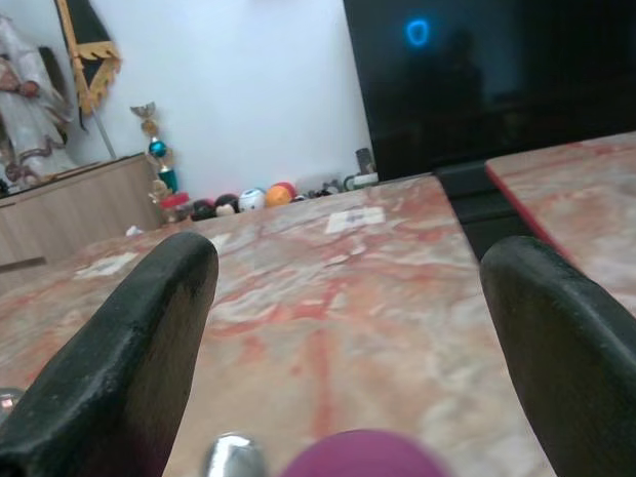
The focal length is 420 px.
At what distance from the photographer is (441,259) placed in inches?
19.57

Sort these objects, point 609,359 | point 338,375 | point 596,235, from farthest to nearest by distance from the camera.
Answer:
point 596,235 → point 338,375 → point 609,359

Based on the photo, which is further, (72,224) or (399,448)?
(72,224)

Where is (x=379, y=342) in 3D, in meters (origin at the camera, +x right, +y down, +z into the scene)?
(0.055, 0.093, 0.373)

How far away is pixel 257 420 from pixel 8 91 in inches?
56.64

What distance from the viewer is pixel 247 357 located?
1.318 ft

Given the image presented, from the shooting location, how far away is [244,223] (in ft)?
2.846

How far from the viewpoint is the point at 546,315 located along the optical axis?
0.245 feet

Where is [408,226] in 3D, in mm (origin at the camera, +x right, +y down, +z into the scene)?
(136, -18, 625)

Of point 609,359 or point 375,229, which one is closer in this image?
point 609,359

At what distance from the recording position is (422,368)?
32.8 cm

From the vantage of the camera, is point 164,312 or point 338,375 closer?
point 164,312

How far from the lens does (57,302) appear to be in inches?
27.48

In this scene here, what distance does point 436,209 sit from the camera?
65.9cm

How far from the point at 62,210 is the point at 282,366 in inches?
40.94

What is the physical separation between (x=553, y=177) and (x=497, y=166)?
0.132 metres

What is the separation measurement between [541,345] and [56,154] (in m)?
1.626

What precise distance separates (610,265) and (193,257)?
1.351 feet

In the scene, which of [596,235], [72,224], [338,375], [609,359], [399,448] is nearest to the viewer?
[609,359]

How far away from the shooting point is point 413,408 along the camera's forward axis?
0.955ft

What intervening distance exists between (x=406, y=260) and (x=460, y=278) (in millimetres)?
87

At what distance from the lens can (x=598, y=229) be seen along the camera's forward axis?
44.5 centimetres

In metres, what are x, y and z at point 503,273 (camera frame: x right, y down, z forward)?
(0.041, 0.008, 0.090)
